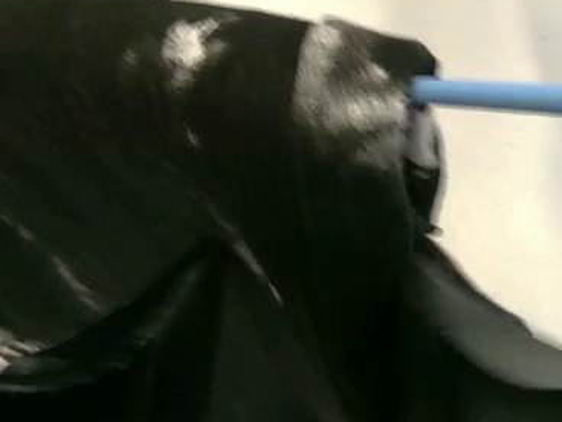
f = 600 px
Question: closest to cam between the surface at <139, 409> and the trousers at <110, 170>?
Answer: The surface at <139, 409> is closest.

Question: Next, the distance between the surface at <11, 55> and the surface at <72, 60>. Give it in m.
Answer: Estimated: 0.018 metres.

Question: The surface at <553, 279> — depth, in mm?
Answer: The camera is 396 millimetres from the surface at <553, 279>.

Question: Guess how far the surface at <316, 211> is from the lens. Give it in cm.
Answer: Depth: 10.5 centimetres.

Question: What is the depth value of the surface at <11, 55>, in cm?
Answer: I'd estimate 13.3 centimetres.

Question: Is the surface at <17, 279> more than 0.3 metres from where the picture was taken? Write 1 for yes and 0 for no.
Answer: 0

